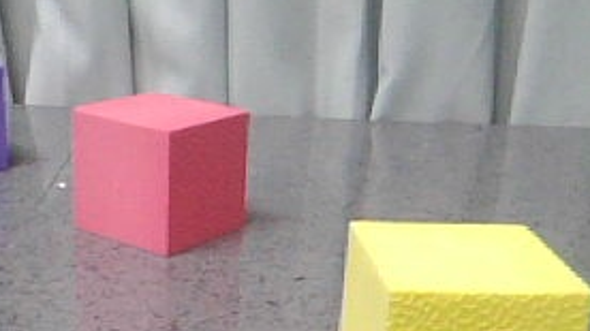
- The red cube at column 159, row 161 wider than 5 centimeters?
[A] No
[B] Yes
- B
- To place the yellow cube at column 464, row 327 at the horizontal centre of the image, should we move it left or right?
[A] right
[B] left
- B
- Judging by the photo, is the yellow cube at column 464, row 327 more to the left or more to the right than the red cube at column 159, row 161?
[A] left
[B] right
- B
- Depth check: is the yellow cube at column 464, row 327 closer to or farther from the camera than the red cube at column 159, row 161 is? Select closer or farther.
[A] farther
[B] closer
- B
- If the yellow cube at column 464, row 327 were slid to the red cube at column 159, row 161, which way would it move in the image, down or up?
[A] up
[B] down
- A
